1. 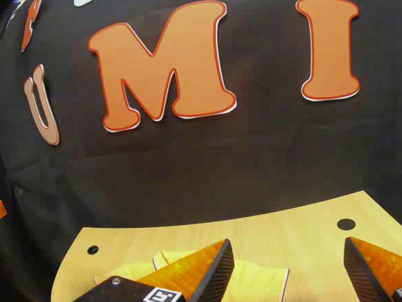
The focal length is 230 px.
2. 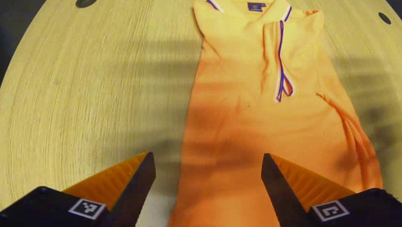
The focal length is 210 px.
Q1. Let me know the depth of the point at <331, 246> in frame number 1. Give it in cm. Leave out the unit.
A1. 41.6

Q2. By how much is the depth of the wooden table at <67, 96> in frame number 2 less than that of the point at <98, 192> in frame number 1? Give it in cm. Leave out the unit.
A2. 39.0

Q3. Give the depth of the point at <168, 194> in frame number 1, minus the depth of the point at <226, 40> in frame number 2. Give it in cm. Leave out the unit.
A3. 31.3

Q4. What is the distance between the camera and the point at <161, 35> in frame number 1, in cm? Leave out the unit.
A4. 44.2

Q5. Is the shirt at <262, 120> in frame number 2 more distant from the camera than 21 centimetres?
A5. yes

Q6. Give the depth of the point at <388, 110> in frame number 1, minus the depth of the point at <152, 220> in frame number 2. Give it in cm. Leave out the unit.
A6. 18.8

